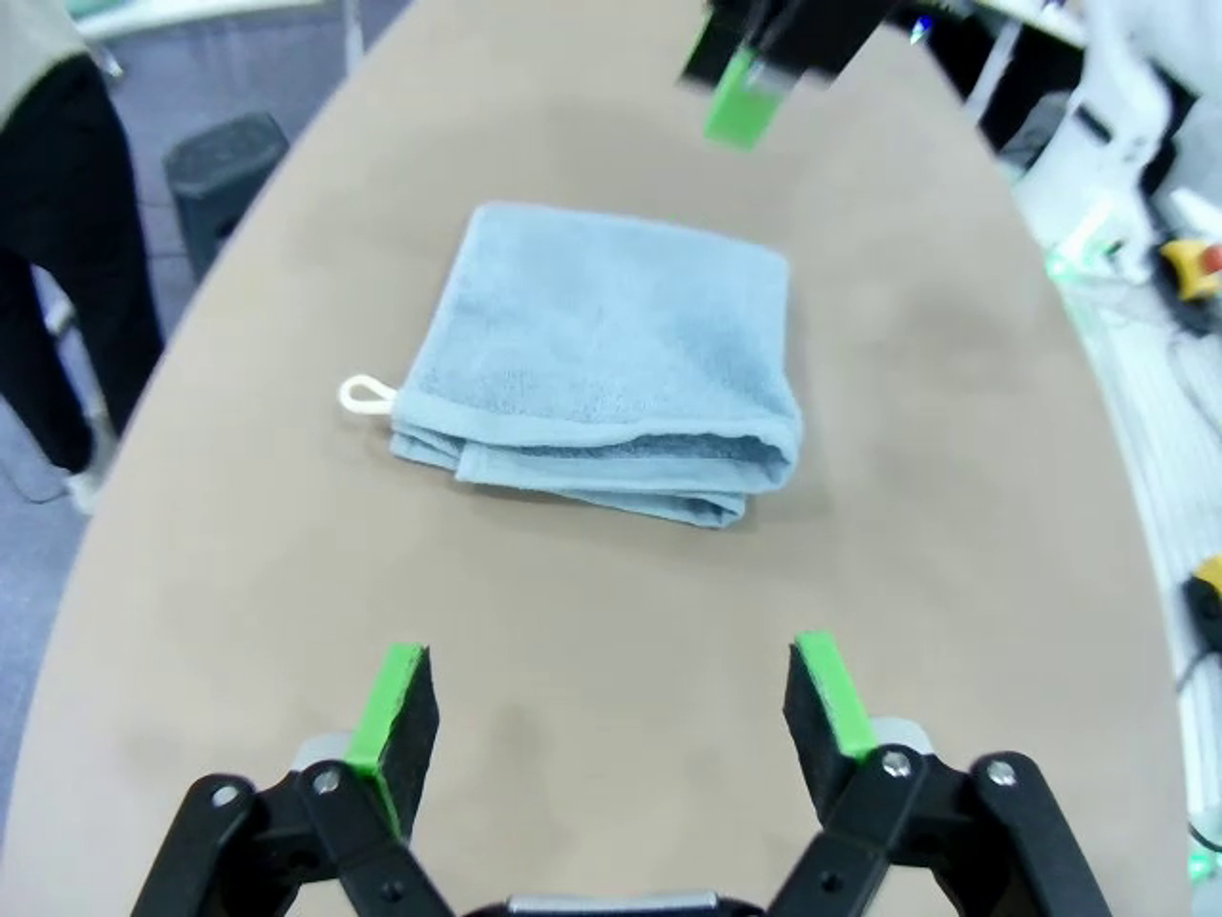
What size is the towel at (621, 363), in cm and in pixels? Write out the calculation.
True size ≈ 19.0 cm
Edge pixels: (431, 327), (791, 395)
Size in the image = √((791 − 431)² + (395 − 327)²) = 366 px
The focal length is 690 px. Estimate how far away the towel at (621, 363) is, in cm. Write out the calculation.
Distance = focal length × true size ÷ size in the image = 690 × 19.0 ÷ 366 = 35.8 cm
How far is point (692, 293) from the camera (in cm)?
37.4
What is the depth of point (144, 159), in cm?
184.1
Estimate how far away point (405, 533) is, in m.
0.298
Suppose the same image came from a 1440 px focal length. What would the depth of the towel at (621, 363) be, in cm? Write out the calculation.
Distance = focal length × true size ÷ size in the image = 1440 × 19.0 ÷ 366 = 74.8 cm
